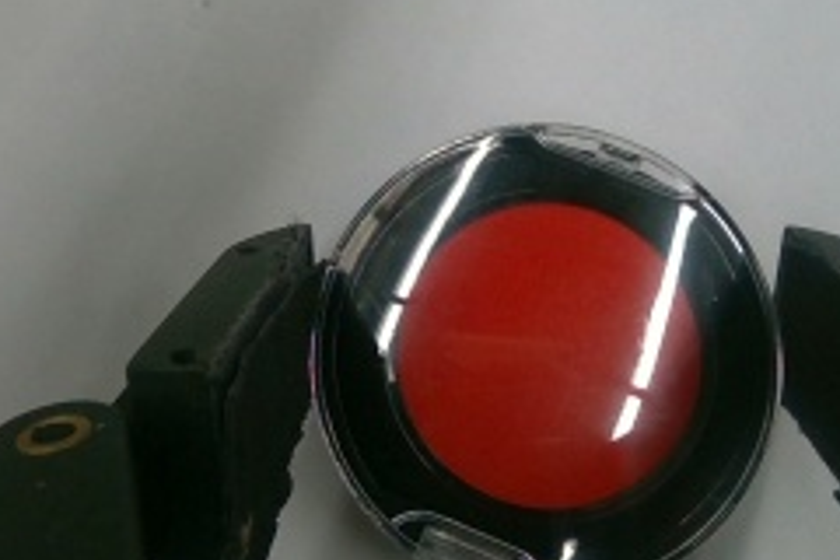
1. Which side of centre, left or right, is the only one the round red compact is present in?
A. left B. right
B
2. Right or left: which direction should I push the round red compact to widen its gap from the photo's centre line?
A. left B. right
B
